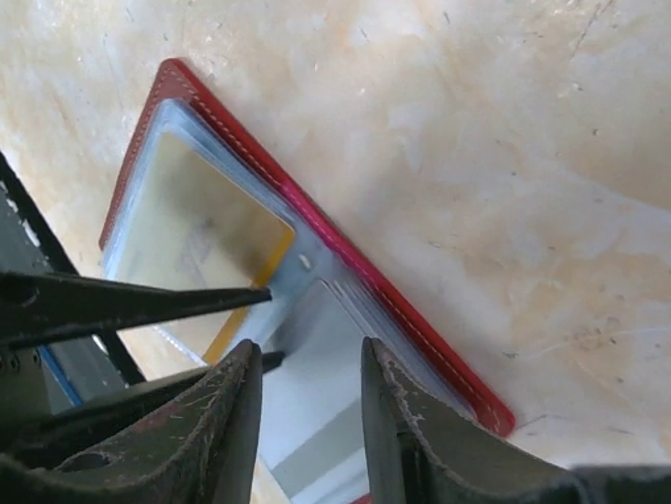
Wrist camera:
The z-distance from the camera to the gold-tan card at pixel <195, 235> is 206 millimeters.
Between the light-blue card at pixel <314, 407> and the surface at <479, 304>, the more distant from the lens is the light-blue card at pixel <314, 407>.
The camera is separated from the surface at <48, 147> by 253 millimeters.
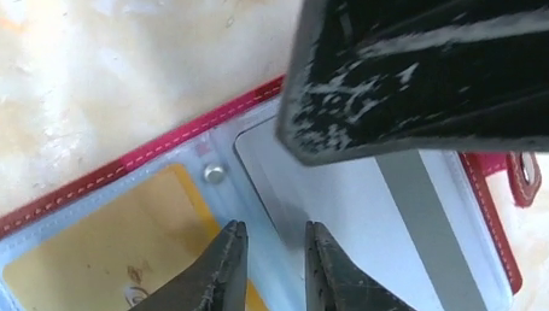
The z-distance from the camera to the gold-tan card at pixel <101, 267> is 144 millimeters.
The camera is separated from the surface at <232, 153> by 152 millimeters.
